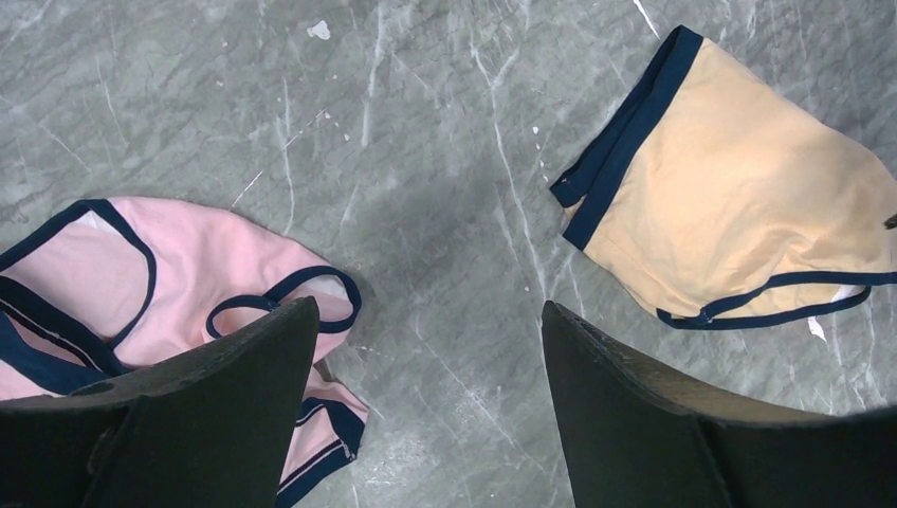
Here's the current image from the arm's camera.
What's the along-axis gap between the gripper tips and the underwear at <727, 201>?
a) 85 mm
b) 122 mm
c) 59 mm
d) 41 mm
b) 122 mm
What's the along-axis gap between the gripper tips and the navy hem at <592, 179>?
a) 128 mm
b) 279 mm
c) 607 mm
a) 128 mm
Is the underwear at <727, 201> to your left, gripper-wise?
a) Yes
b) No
b) No
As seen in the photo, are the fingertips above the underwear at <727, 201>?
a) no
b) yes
a) no
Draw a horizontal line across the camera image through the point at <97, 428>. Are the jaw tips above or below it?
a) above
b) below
a) above
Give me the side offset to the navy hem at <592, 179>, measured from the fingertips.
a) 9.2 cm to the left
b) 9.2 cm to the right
b) 9.2 cm to the right
